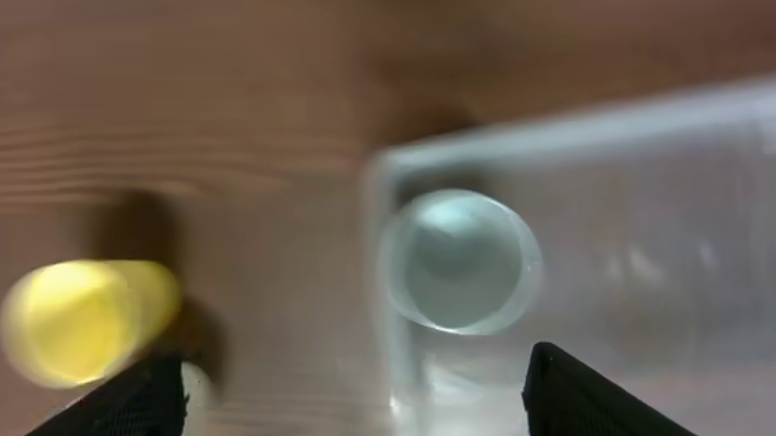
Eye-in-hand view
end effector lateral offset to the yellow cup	Left 17 cm.
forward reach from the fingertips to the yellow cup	18 cm.
